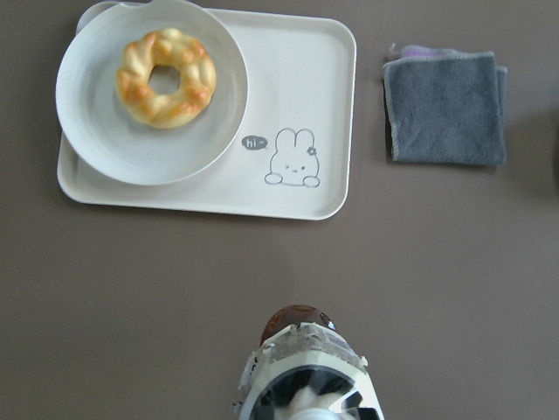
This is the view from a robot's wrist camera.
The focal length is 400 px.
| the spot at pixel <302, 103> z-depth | 45 cm |
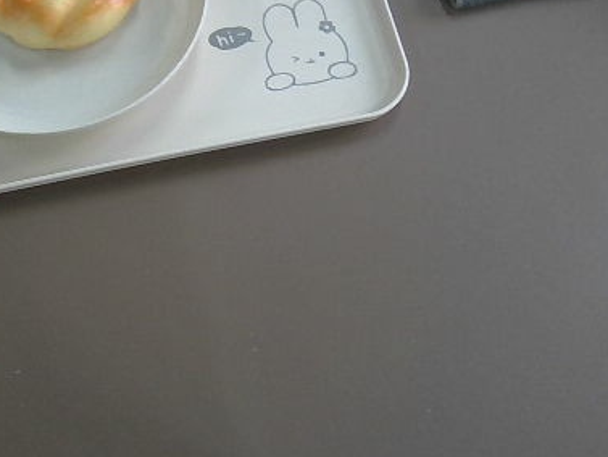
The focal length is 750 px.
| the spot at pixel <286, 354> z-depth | 42 cm |
